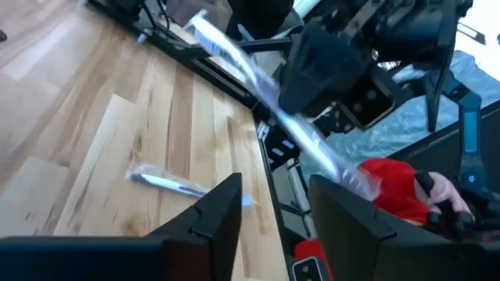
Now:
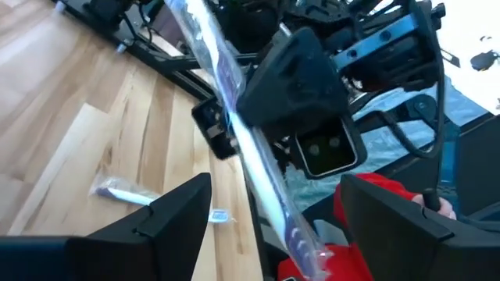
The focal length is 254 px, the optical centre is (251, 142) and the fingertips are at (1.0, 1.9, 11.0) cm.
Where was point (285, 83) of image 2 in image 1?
[308, 70]
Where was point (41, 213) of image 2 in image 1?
[86, 198]
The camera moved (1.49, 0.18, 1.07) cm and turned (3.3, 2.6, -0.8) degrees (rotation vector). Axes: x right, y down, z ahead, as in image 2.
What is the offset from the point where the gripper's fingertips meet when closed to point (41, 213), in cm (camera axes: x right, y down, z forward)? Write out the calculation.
Match in image 1: (86, 198)
Lens distortion: small
Without the rotation = (86, 198) rotated by (-3.3, -2.6, 0.8) degrees = (66, 213)
Parallax in x = 66 - 41 = 25 px
Pixels from centre = 66 - 251 = -185 px
Depth = (focal length * move right - pixels from centre * move ahead) / parallax = (254 * 1.49 - (-185) * 1.07) / 25 = (378.46 - (-197.95)) / 25 = 576.41 / 25 = 23.1 cm
Right of the camera ~ -19.4 cm
Down from the camera ~ 6.5 cm
Offset = (right, down, depth) - fingertips = (-19.4, 6.5, 23.1) - (1.0, 1.9, 11.0) = (-20.4, 4.6, 12.1) cm
Between the fingers? no
